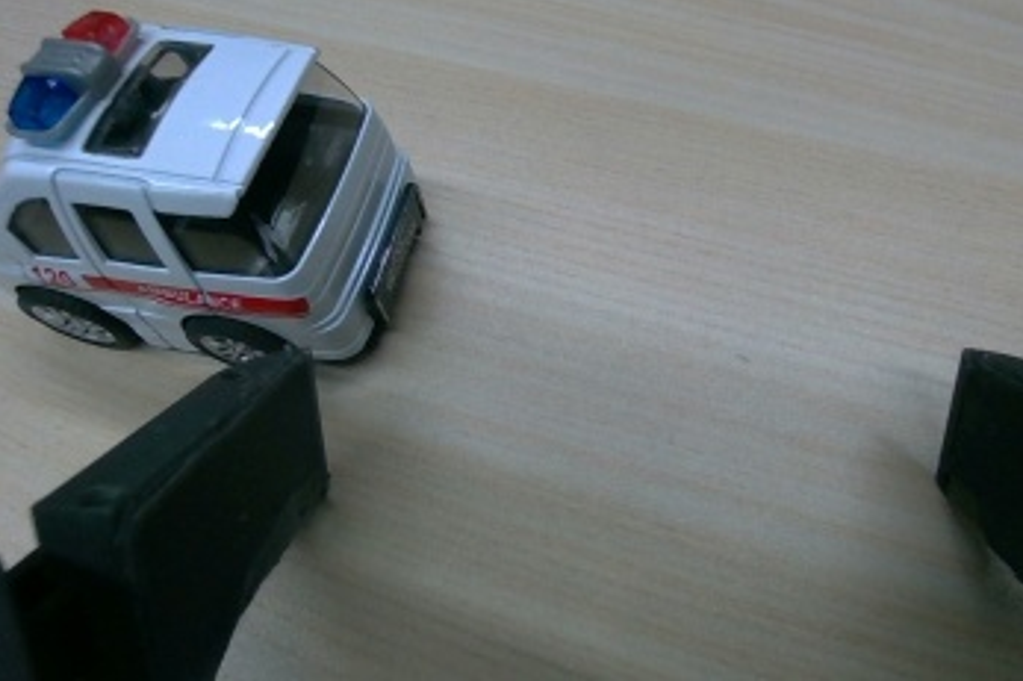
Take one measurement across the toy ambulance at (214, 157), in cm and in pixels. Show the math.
Real size ≈ 4.9 cm
Edges: (182, 348), (235, 37)
Size in pixels = √((235 − 182)² + (348 − 37)²) = 315 px
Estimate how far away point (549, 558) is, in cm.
9.2
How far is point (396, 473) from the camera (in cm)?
9.8
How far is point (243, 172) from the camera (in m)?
0.07
